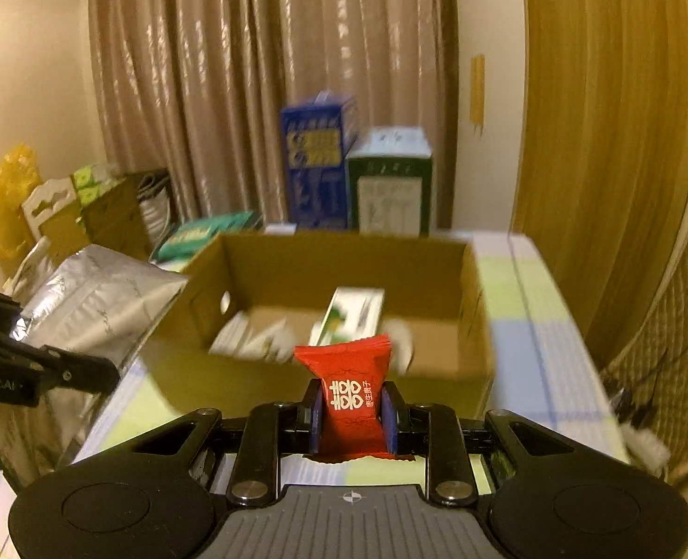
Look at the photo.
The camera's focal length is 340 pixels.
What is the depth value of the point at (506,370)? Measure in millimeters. about 373 millimetres
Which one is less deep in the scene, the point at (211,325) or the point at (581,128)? the point at (211,325)
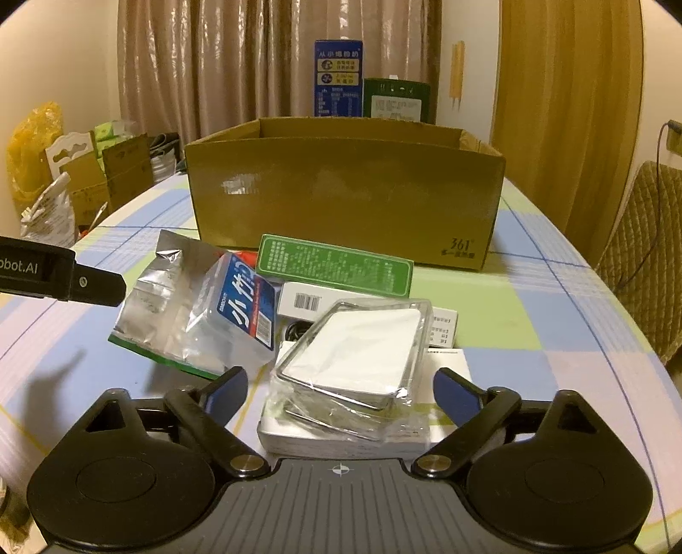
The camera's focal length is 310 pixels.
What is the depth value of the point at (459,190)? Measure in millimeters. about 270 millimetres
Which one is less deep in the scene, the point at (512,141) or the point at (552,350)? the point at (552,350)
